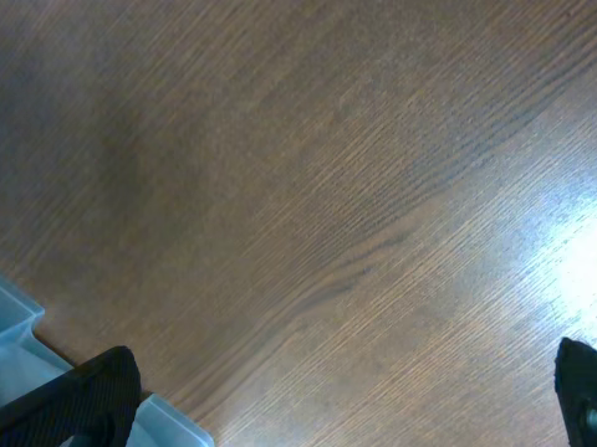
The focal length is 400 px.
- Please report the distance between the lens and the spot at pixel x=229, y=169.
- 28.3 cm
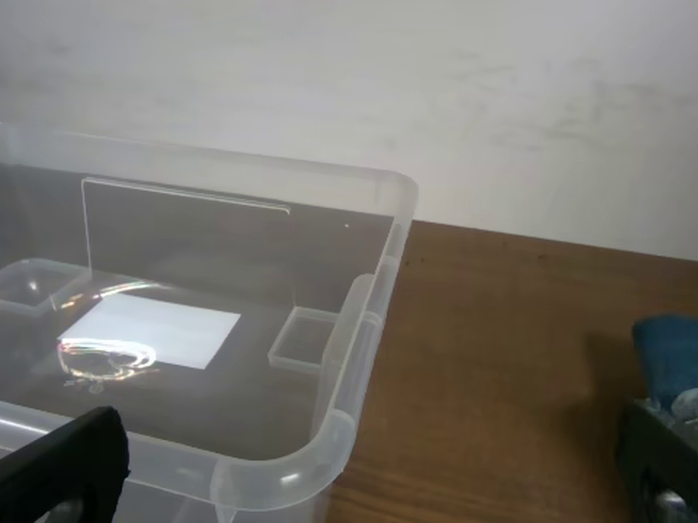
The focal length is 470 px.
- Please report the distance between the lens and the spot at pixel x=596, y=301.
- 48.0 cm
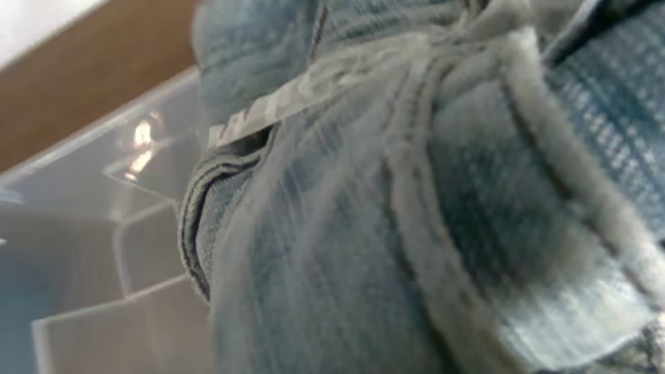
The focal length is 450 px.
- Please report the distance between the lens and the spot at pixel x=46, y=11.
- 45.2 cm
